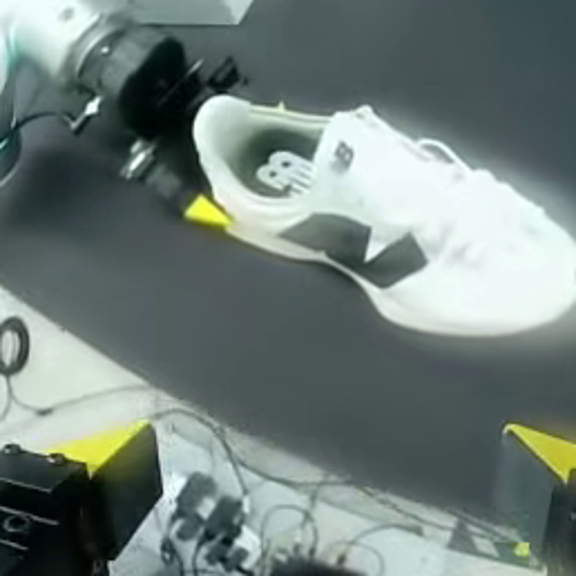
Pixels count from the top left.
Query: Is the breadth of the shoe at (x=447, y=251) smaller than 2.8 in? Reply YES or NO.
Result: NO
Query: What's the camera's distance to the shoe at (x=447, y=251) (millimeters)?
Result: Approximately 286 mm
